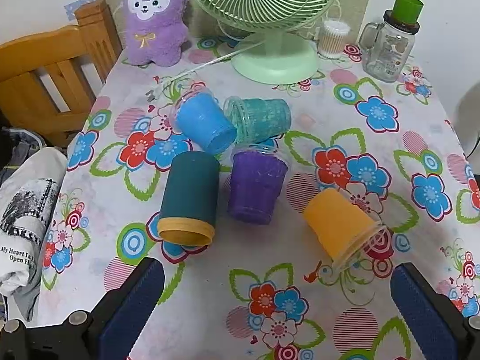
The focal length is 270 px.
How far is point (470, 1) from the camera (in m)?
0.430
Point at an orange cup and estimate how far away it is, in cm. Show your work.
Position in the image: (338, 225)
Edge pixels: (318, 241), (358, 207)
Size in the image = √((358 − 318)² + (241 − 207)²) = 52 px
True size ≈ 5.9 cm
Depth = focal length × true size ÷ size in the image = 270 × 5.9 ÷ 52 = 30.6 cm
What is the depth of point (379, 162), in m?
0.405
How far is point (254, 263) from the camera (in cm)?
31.7
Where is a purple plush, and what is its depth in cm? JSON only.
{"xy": [155, 14], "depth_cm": 39.7}
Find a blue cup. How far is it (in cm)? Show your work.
Position in the image: (204, 123)
Edge pixels: (189, 139), (221, 109)
Size in the image = √((221 − 189)² + (139 − 109)²) = 44 px
True size ≈ 6.0 cm
Depth = focal length × true size ÷ size in the image = 270 × 6.0 ÷ 44 = 36.8 cm
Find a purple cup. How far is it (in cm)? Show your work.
Position in the image: (255, 185)
Edge pixels: (230, 181), (280, 193)
Size in the image = √((280 − 230)² + (193 − 181)²) = 51 px
True size ≈ 6.0 cm
Depth = focal length × true size ÷ size in the image = 270 × 6.0 ÷ 51 = 31.8 cm
